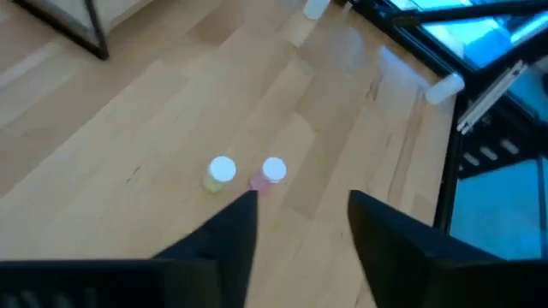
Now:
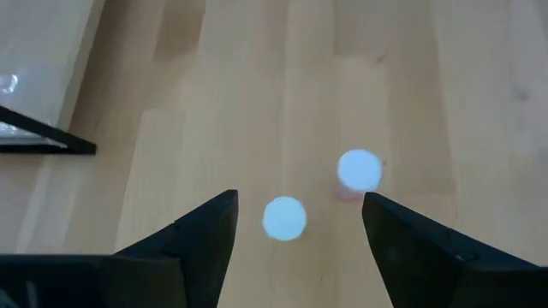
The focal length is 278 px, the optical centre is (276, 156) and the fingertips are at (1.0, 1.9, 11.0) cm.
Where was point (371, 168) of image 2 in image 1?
[281, 170]
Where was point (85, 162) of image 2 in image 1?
[91, 60]
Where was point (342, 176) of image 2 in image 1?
[265, 166]
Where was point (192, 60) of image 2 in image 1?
[210, 53]
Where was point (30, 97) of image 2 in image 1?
out of view
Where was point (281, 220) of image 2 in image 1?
[220, 167]
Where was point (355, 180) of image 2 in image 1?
[270, 171]
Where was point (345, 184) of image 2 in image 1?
[264, 170]
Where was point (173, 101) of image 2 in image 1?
[182, 68]
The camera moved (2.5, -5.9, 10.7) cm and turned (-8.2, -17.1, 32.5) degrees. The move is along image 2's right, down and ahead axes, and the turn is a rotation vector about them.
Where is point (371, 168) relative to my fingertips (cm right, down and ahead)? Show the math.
Same point in image 1: (281, 170)
Lens distortion: small
Corrected for the turn = (281, 170) rotated by (8.2, 17.1, -32.5) degrees = (359, 102)
Disparity in y = 102 - 168 = -66 px
Pixels from centre = 102 - 156 = -54 px
Depth = (focal length * move down - pixels from centre * move ahead) / disparity = (278 * (-5.9) - (-54) * 10.7) / (-66) = (-1640.2 - (-577.8)) / (-66) = -1062.4 / (-66) = 16.1 cm
Right of the camera = (x - centre x) * depth / focal length = (371 - 276) * 16.1 / 278 = 5.5 cm
Down from the camera = (y - centre y) * depth / focal length = (168 - 156) * 16.1 / 278 = 0.7 cm
From the fingertips = (right, down, depth) - fingertips = (5.5, 0.7, 16.1) - (1.0, 1.9, 11.0) = (4.5, -1.2, 5.1) cm
Is that point where the fingertips would close? no
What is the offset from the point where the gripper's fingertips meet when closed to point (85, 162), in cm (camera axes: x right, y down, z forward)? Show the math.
Same point in image 1: (91, 60)
Lens distortion: small
Corrected for the turn = (91, 60) rotated by (8.2, 17.1, -32.5) degrees = (158, 116)
Disparity in x = 158 - 85 = 73 px
Pixels from centre = 158 - 276 = -118 px
Depth = (focal length * move right - pixels from centre * move ahead) / disparity = (278 * 2.5 - (-118) * 10.7) / 73 = (695 - (-1262.6)) / 73 = 1957.6 / 73 = 26.8 cm
Right of the camera ≈ -18.7 cm
Down from the camera ≈ 0.6 cm
From the fingertips = (right, down, depth) - fingertips = (-18.7, 0.6, 26.8) - (1.0, 1.9, 11.0) = (-19.7, -1.3, 15.8) cm
Is that point where the fingertips would close? no
